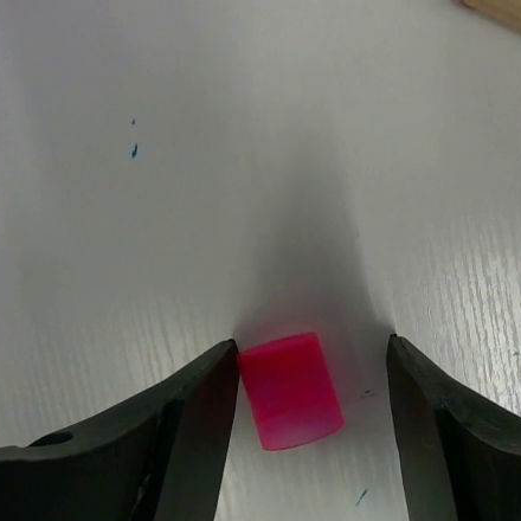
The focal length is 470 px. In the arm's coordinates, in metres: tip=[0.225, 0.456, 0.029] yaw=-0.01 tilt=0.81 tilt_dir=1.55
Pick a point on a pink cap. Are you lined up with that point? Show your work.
Pink cap: at (283, 372)
Going straight down, the gripper lands at: (312, 348)
Error right in the picture: about -0.009 m
Error up in the picture: about -0.006 m
Picture right, in the arm's axes = (cos(yaw), sin(yaw)) = (cos(-0.01), sin(-0.01)) = (1.000, -0.010)
Picture up, in the arm's axes = (-sin(yaw), cos(yaw)) = (0.010, 1.000)
Move = error right * picture right + error up * picture up = -0.009 * (1.000, -0.010) + (-0.006) * (0.010, 1.000) = (-0.009, -0.006) m
New position = tip + move = (0.225, 0.456) + (-0.009, -0.006) = (0.216, 0.450) m
Distance to move = sqrt((-0.009)^2 + (-0.006)^2) = 0.011 m
Lined up (within 0.02 m)? 0.011 < 0.02, so yes
